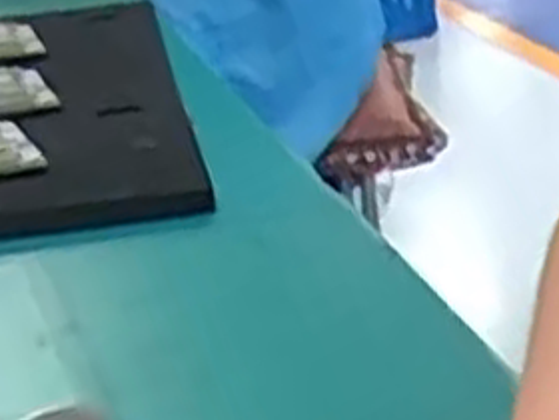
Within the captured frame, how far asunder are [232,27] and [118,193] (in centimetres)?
67.4

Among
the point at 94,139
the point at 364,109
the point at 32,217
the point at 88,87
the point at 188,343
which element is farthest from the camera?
the point at 364,109

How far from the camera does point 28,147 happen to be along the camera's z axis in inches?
22.99

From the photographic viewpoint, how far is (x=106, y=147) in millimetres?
597

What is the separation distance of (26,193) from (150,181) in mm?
48

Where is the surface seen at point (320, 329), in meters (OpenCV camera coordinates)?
(0.013, 0.038, 0.451)

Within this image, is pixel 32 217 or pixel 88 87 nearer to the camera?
pixel 32 217

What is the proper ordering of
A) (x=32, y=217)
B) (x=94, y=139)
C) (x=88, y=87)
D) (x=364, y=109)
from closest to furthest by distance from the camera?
1. (x=32, y=217)
2. (x=94, y=139)
3. (x=88, y=87)
4. (x=364, y=109)

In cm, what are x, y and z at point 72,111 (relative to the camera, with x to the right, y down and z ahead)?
(-9.4, -4.5, 64.4)

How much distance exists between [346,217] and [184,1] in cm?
67.4

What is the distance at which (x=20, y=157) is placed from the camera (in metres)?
0.577

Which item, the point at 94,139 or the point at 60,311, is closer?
the point at 60,311

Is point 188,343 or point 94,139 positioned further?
point 94,139

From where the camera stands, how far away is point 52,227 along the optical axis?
1.745 ft

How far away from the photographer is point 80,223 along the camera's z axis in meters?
0.534

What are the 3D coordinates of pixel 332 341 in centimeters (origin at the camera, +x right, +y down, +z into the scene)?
(1.7, 4.2, 44.5)

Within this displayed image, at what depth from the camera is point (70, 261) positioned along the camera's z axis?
51.2 centimetres

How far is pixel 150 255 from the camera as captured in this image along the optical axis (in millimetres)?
511

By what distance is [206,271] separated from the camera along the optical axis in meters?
0.489

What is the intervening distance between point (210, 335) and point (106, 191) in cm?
11.8

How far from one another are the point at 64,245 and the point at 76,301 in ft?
0.158

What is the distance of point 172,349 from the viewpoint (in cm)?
44.2

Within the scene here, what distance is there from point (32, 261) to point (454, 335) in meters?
0.162
